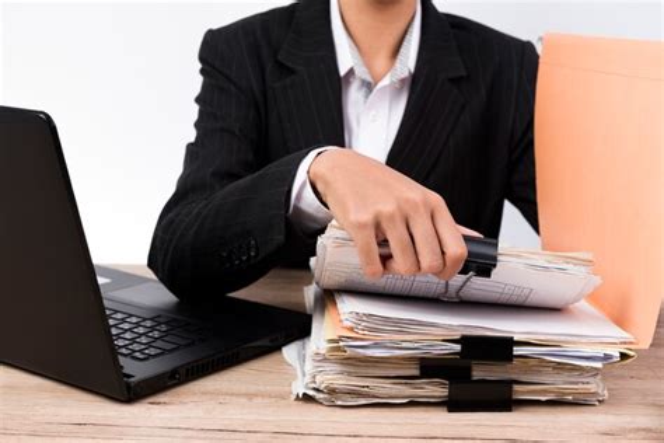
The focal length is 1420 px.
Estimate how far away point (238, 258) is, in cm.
140.7
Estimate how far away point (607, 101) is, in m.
1.343
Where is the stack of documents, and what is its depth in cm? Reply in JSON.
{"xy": [437, 331], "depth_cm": 117.8}
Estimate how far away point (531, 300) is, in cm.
124.4
